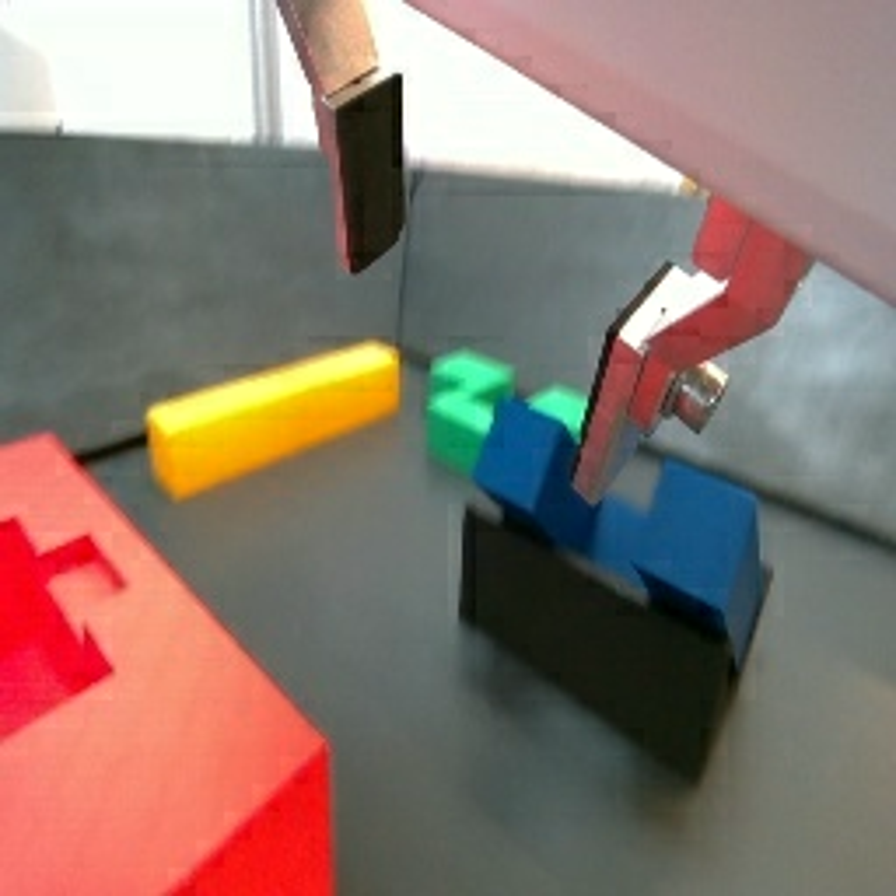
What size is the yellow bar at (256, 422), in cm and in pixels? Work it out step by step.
Real size: about 19.6 cm
Edge pixels: (153, 456), (396, 376)
Size in pixels = sqrt((396 - 153)^2 + (456 - 376)^2) = 256 px
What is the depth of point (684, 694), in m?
0.205
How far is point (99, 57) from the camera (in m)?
0.787
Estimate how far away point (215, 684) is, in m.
0.160
